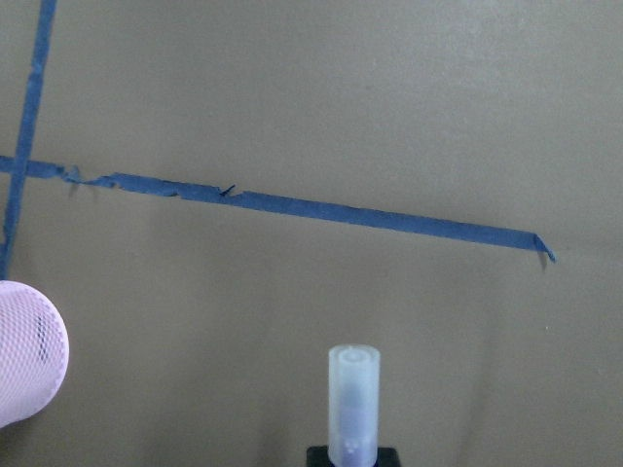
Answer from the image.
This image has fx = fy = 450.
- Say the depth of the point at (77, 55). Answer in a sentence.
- The camera is 10.9 inches from the point at (77, 55).
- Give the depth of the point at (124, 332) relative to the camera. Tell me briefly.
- 10.4 inches, roughly.
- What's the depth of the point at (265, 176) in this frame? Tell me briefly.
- About 10.4 inches.
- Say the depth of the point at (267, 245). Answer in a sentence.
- The camera is 10.3 inches from the point at (267, 245).
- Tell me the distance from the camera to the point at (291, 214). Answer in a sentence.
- I'd estimate 10.3 inches.
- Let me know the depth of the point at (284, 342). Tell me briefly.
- Maybe 10.1 inches.
